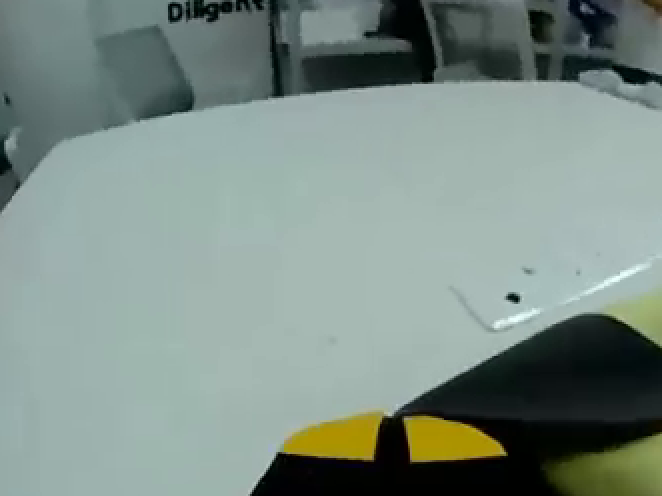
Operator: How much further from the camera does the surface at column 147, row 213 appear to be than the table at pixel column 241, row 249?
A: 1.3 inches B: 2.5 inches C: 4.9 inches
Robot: B
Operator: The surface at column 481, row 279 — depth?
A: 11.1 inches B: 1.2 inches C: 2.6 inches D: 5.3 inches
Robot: A
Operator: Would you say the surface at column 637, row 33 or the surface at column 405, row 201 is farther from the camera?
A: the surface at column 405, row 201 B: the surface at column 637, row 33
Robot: B
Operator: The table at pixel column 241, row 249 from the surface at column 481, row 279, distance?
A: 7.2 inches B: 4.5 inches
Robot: A
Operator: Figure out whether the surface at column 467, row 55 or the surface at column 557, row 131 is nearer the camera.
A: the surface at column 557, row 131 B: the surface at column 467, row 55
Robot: A
